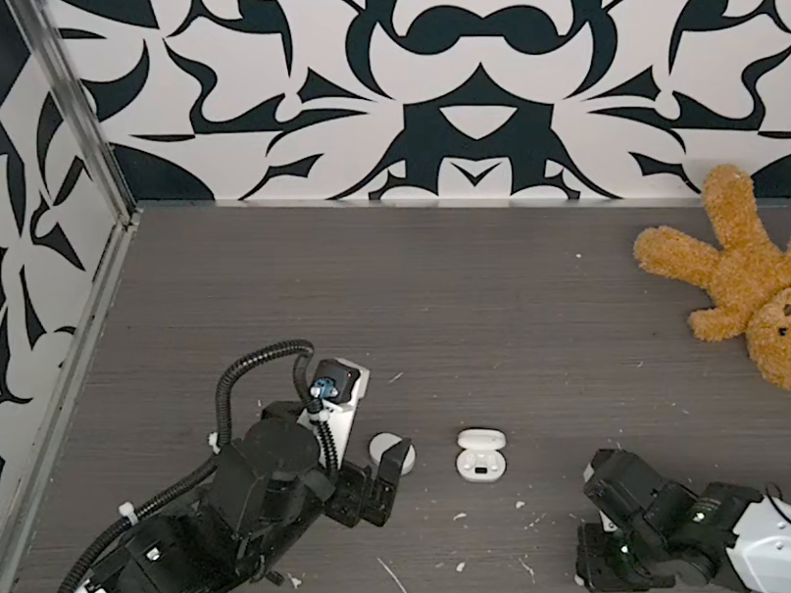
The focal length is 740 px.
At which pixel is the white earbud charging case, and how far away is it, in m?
(480, 459), 0.938 m
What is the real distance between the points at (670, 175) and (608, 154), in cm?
12.0
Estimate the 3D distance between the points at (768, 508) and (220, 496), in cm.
43.2
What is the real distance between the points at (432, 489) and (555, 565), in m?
0.172
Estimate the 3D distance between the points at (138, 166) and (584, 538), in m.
0.912
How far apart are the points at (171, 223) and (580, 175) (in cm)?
68.6
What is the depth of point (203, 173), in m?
1.238
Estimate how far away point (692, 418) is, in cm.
100.4
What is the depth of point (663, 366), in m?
1.051
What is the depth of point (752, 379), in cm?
103.4
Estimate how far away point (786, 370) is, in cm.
99.7
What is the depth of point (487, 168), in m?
1.238
